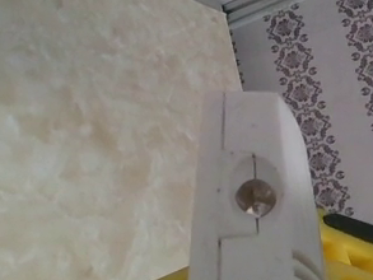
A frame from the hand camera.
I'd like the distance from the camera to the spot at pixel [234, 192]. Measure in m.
0.07 metres
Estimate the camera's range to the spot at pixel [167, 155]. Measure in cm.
59 centimetres
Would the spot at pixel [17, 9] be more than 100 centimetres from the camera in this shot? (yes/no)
no
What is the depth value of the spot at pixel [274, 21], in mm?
860 millimetres
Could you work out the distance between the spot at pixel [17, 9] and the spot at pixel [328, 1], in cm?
53 centimetres
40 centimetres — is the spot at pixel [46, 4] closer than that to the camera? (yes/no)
no
